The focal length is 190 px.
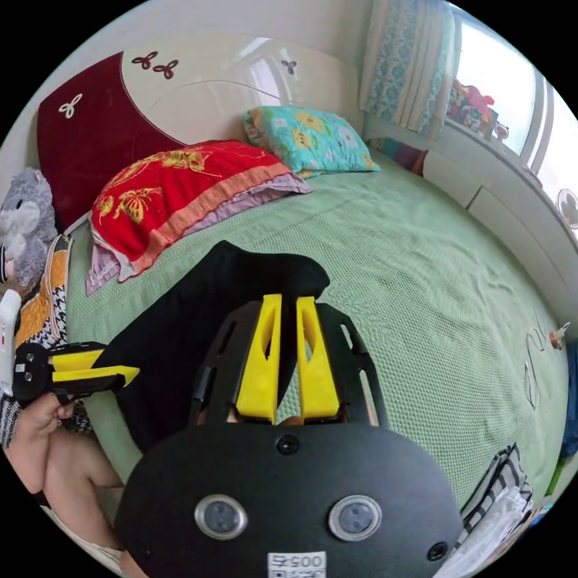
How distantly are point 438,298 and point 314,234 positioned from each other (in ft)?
0.924

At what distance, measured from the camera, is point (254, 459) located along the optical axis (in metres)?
0.038

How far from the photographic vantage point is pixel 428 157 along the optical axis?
0.710 meters

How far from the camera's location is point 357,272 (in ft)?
1.043

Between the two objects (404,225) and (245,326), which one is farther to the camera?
(404,225)

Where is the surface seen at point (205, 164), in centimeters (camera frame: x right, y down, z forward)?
(-19.0, -28.3, 34.7)

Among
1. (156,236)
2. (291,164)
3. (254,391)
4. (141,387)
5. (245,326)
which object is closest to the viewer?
(254,391)

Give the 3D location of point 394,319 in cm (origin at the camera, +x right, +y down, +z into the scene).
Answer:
(16.6, 4.5, 26.1)

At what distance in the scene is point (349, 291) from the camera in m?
0.289

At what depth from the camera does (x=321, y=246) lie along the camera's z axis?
0.359m

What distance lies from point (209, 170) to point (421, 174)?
1.108 meters

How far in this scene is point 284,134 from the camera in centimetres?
44.8

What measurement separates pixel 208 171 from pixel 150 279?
0.263 meters

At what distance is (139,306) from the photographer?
250mm

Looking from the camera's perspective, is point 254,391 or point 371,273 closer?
point 254,391

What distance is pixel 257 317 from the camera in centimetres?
9.6

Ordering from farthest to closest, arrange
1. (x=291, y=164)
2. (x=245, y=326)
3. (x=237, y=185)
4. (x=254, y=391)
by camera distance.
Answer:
(x=291, y=164)
(x=237, y=185)
(x=245, y=326)
(x=254, y=391)

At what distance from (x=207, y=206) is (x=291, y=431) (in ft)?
1.405

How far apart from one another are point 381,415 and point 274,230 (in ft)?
1.207

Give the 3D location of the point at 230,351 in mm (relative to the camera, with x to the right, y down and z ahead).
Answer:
(-26, 27, 76)

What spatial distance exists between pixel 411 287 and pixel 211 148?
0.577 metres

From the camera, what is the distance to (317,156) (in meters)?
0.505

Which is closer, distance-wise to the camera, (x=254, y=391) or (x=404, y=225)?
(x=254, y=391)
